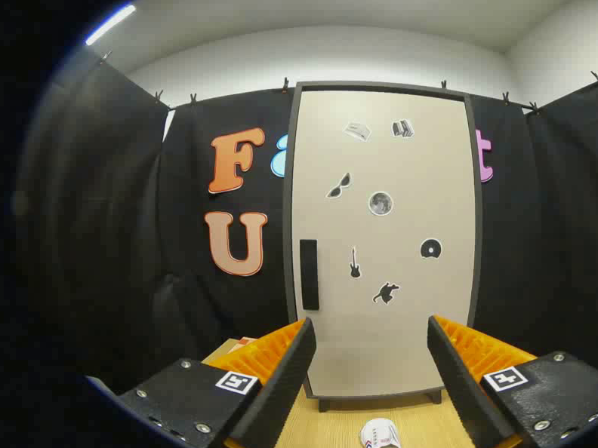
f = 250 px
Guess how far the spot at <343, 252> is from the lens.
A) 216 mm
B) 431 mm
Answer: B) 431 mm
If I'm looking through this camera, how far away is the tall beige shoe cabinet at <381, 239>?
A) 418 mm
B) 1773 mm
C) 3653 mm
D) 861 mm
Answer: A) 418 mm
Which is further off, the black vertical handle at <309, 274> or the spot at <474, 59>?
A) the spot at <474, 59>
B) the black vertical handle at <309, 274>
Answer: A) the spot at <474, 59>
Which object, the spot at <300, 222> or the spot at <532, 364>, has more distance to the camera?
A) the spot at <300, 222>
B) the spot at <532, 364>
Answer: A) the spot at <300, 222>
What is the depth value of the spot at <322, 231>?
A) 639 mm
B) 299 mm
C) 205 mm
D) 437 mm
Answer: D) 437 mm
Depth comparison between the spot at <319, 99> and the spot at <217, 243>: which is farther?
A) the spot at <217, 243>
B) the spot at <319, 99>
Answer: A) the spot at <217, 243>
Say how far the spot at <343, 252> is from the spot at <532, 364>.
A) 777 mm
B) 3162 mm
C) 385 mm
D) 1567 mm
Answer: C) 385 mm
